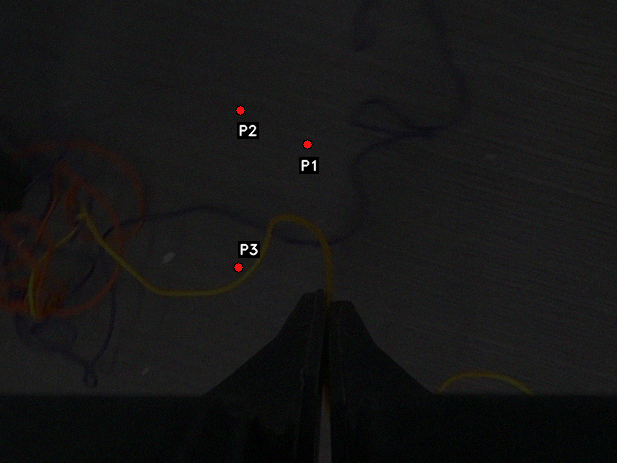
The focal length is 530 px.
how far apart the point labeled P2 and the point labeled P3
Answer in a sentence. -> Measured in 3D, the distance from the point labeled P2 to the point labeled P3 is 81 mm.
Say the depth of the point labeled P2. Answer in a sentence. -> The z-distance from the camera to the point labeled P2 is 277 mm.
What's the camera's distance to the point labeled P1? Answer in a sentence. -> The camera is separated from the point labeled P1 by 274 mm.
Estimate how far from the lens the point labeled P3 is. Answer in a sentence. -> In camera coordinates, the point labeled P3 has a depth of 280 mm.
